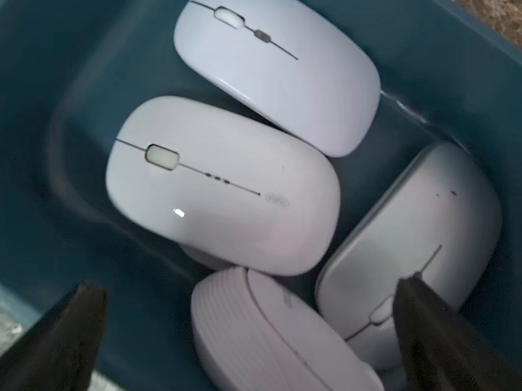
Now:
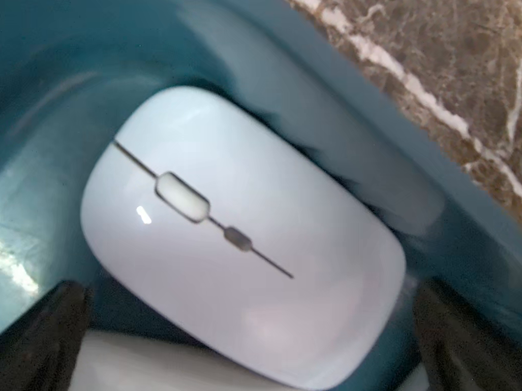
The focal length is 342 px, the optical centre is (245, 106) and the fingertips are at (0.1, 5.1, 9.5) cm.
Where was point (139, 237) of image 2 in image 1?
[205, 40]
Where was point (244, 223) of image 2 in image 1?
[265, 28]
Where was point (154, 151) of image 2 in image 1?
[212, 0]
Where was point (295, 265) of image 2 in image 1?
[298, 53]
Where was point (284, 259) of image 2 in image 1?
[291, 48]
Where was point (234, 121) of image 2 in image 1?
out of view
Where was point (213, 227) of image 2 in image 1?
[247, 30]
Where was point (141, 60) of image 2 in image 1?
out of view
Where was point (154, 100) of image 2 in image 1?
out of view
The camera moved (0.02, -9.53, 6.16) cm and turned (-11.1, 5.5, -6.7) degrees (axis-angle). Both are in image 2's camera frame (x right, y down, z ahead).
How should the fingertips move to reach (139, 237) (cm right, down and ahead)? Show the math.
In image 1: (205, 40)
Lens distortion: small
Corrected for the turn = (205, 40) rotated by (11.1, -5.5, 6.7) degrees = (180, -41)
Disparity in y = -41 - 237 = -278 px
Pixels from centre = -41 - 106 = -147 px
Depth = (focal length * move down - pixels from centre * move ahead) / disparity = (342 * (-9.53) - (-147) * 6.16) / (-278) = (-3259.26 - (-905.52)) / (-278) = -2353.74 / (-278) = 8.5 cm
Right of the camera ≈ -2.6 cm
Down from the camera ≈ 3.0 cm
From the fingertips = (right, down, depth) - fingertips = (-2.6, 3.0, 8.5) - (0.1, 5.1, 9.5) = (-2.7, -2.1, -1.0) cm
Would closing now pinch that exact spot? no
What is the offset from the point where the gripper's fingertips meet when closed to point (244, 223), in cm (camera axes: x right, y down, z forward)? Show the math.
In image 1: (265, 28)
Lens distortion: small
Corrected for the turn = (265, 28) rotated by (11.1, -5.5, 6.7) degrees = (246, -44)
Disparity in y = -44 - 223 = -267 px
Pixels from centre = -44 - 106 = -150 px
Depth = (focal length * move down - pixels from centre * move ahead) / disparity = (342 * (-9.53) - (-150) * 6.16) / (-267) = (-3259.26 - (-924)) / (-267) = -2335.26 / (-267) = 8.7 cm
Right of the camera ≈ 0.0 cm
Down from the camera ≈ 2.8 cm
From the fingertips = (right, down, depth) - fingertips = (0.0, 2.8, 8.7) - (0.1, 5.1, 9.5) = (-0.1, -2.3, -0.8) cm
Would closing now pinch that exact spot? no
